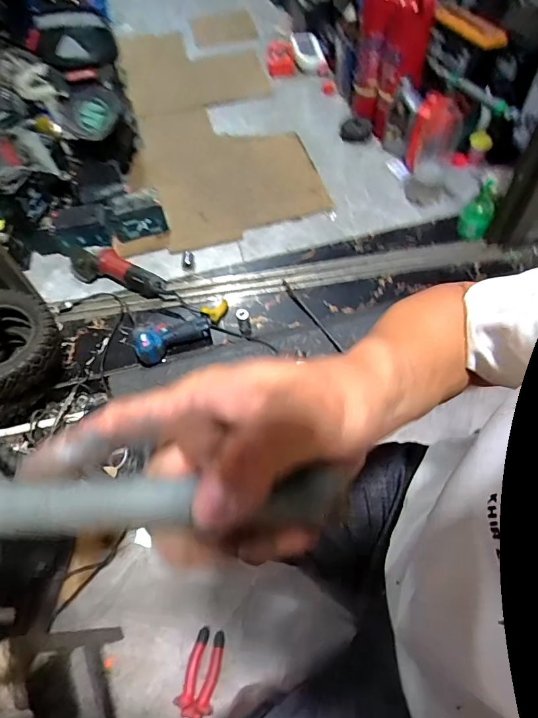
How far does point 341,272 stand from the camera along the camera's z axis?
1189 mm

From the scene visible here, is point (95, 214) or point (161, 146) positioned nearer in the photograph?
point (95, 214)

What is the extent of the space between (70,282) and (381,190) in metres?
0.993

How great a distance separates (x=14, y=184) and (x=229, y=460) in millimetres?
1304

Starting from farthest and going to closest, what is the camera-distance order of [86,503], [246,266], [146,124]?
[146,124] > [246,266] > [86,503]

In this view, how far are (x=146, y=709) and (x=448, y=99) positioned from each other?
1.532 m

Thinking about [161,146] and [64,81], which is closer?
[64,81]

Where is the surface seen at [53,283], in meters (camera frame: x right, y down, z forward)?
(-0.612, -0.214, 1.217)

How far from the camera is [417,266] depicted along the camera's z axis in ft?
3.908

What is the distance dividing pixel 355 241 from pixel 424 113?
0.488 metres

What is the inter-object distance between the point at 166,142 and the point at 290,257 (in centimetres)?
77.2

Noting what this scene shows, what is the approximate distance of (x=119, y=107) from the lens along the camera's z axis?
134.0 centimetres

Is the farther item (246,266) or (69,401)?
(246,266)

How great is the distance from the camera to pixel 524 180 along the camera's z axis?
1.035 meters

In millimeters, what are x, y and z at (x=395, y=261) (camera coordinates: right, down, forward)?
(350, -269, 1190)

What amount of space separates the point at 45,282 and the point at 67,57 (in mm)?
652

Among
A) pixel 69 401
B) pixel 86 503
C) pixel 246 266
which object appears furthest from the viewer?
pixel 246 266

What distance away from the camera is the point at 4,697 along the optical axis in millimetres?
475

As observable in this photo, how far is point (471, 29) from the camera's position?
1.309 m

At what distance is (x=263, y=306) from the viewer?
1149 millimetres

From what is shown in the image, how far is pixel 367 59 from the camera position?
1.452 m

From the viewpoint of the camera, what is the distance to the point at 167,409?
0.196 meters

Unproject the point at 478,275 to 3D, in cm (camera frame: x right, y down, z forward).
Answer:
(58.1, -23.1, 118.9)
